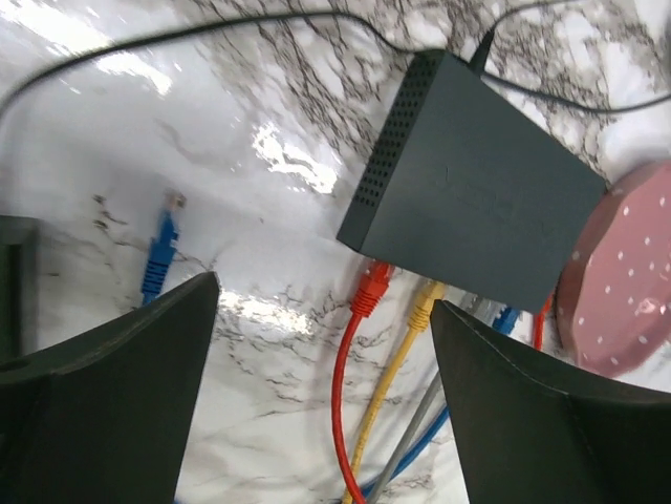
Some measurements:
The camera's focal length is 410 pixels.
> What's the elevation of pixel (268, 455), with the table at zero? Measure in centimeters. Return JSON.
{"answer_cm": 0.0}
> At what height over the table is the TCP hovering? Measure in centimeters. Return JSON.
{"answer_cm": 6.2}
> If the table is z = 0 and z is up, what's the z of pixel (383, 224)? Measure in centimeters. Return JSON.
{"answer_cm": 2.5}
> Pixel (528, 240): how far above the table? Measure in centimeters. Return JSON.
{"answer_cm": 2.5}
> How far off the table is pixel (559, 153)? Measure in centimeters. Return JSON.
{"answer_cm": 2.6}
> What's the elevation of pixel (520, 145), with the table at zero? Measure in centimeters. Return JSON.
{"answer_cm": 2.5}
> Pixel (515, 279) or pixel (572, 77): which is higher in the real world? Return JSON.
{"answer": "pixel (515, 279)"}
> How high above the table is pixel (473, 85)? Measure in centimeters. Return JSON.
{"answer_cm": 2.5}
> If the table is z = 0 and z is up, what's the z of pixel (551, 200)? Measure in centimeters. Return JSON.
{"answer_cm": 2.5}
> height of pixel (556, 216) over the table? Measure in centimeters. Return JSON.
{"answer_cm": 2.5}
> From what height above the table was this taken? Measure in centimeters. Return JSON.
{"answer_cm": 18.4}
